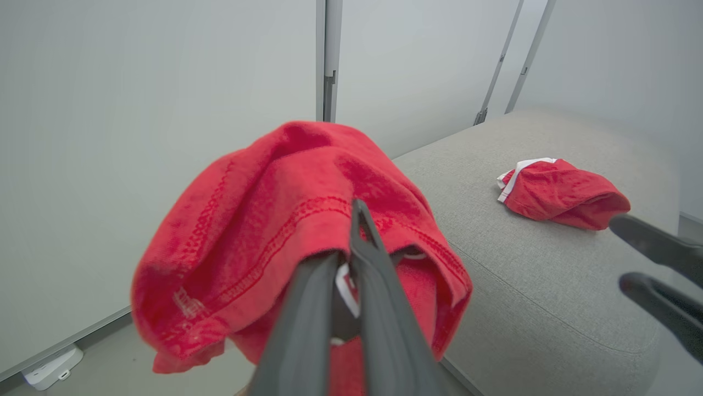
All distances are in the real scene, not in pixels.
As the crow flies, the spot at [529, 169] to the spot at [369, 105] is 51.8 cm.
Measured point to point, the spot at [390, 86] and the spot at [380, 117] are 10.5 cm apart.
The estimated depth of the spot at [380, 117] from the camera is 91.6 cm.
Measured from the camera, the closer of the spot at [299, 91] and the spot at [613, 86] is the spot at [299, 91].
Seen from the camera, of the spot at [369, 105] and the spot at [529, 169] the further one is the spot at [369, 105].
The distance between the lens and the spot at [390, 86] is 87.2 cm.
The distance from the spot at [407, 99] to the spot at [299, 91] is 46.8 cm.
